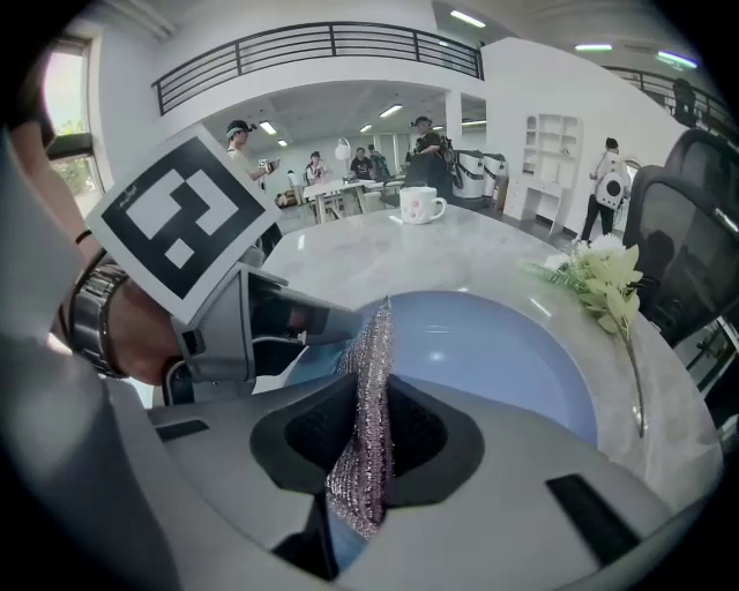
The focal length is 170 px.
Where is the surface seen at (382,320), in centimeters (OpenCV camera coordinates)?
(0.8, 2.1, 11.9)

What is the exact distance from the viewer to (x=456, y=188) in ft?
9.102

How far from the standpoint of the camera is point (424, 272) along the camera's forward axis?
28.0 cm

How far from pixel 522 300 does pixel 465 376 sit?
157 mm

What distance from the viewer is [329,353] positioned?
0.510 ft

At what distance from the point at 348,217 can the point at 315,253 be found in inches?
10.34

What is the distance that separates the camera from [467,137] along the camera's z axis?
2794mm

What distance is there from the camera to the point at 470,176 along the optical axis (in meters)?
2.519

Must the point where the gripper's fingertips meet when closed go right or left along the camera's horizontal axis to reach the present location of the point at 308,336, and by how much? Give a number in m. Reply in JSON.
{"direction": "left", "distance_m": 0.036}

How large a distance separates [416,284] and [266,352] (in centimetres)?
21.1

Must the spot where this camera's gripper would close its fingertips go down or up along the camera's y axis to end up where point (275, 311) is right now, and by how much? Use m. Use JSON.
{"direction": "up", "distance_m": 0.040}

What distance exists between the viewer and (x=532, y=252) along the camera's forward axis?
11.76 inches

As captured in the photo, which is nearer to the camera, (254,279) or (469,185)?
(254,279)

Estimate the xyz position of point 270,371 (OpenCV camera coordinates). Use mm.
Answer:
(-89, 73, 135)

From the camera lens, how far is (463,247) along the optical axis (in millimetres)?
335

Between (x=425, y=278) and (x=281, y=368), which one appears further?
(x=425, y=278)

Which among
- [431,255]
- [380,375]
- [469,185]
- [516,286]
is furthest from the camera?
[469,185]

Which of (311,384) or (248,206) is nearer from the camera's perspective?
(248,206)

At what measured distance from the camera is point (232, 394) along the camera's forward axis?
79mm

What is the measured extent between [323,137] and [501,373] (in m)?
4.811

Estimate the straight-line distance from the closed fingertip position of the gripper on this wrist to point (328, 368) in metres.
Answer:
0.058

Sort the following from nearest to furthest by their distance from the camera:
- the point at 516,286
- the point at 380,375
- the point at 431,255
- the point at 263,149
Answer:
the point at 380,375 → the point at 516,286 → the point at 431,255 → the point at 263,149

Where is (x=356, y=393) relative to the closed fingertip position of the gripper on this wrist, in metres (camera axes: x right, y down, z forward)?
(-0.002, 0.008, -0.013)

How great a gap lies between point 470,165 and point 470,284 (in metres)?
3.426

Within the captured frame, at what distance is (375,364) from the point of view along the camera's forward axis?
0.099 metres

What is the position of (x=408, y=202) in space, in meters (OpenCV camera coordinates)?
(0.097, -0.230, 0.433)

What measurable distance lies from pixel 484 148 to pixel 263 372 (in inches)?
178.81
